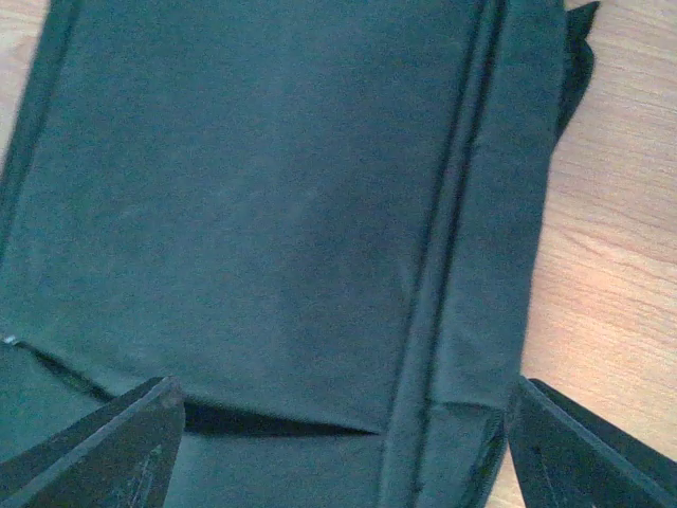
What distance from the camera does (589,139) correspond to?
0.900 feet

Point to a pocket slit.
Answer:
(264, 421)

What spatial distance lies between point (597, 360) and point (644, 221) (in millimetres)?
93

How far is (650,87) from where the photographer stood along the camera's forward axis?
0.907ft

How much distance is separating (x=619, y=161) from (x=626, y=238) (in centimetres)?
5.2

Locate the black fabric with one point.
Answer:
(264, 212)

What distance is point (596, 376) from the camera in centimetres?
24.5

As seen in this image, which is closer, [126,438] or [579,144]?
[126,438]

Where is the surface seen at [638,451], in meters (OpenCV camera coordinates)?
(0.044, 0.029, 0.060)

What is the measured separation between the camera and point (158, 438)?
8.3 centimetres

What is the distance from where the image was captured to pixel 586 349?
0.25 m

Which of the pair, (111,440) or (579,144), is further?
(579,144)

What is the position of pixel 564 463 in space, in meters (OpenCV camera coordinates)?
(0.039, 0.036, 0.071)

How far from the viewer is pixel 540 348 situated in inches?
10.02

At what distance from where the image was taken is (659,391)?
0.780ft

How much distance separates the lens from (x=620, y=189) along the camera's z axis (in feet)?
0.87

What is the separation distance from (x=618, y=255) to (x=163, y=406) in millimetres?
274

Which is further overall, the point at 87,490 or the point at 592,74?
the point at 592,74

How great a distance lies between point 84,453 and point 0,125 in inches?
16.29
